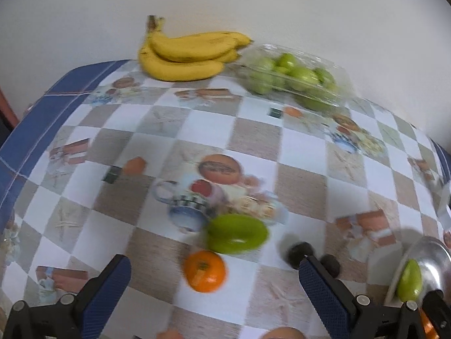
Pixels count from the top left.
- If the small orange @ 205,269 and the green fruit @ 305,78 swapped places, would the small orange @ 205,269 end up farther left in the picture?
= no
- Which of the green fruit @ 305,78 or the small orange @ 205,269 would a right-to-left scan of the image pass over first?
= the green fruit
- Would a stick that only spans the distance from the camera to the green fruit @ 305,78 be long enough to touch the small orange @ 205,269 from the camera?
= yes
